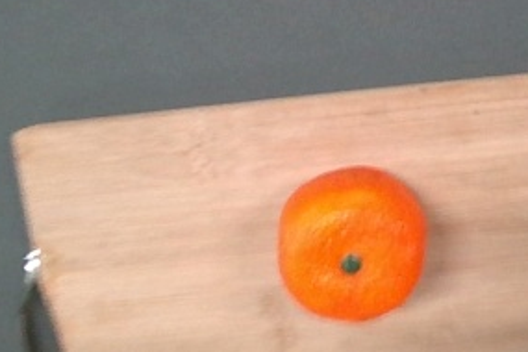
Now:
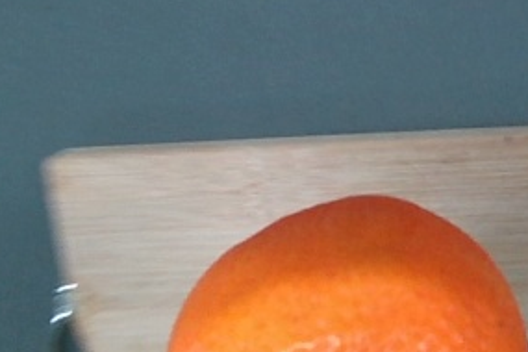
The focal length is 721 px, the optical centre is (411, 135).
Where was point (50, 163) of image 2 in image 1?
[19, 137]
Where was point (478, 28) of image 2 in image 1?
out of view
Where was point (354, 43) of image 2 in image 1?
[284, 14]
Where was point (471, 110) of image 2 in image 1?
[392, 69]
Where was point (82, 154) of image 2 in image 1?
[48, 127]
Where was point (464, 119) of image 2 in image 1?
[386, 77]
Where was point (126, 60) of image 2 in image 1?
[82, 40]
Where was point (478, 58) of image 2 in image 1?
[395, 21]
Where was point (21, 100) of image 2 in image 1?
out of view
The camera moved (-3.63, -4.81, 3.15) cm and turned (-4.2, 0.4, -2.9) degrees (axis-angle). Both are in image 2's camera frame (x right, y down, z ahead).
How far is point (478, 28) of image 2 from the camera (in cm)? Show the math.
Match in image 1: out of view, so can't triangulate
Depth by eye ~ 31.1 cm
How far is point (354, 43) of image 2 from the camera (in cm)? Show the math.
Match in image 1: (284, 14)
Lens distortion: small
With the camera's turn undone = (284, 14) rotated by (4.2, -0.4, 2.9) degrees = (285, -48)
Shift in y = -48 - 43 = -91 px
Pixels from centre = -48 - 135 = -183 px
Depth = (focal length * move down - pixels from centre * move ahead) / shift = (721 * (-4.81) - (-183) * 3.15) / (-91) = (-3468.01 - (-576.45)) / (-91) = -2891.56 / (-91) = 31.8 cm
